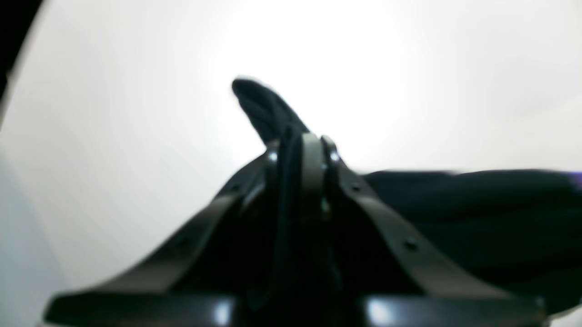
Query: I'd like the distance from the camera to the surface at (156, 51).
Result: Approximately 28.6 cm.
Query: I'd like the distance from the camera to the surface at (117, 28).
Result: Approximately 29.3 cm.
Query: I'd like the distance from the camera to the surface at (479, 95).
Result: Approximately 30.0 cm.
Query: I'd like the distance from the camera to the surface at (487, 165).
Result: Approximately 27.0 cm.
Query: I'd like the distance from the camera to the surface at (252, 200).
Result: Approximately 8.5 cm.
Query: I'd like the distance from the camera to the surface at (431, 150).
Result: Approximately 26.9 cm.
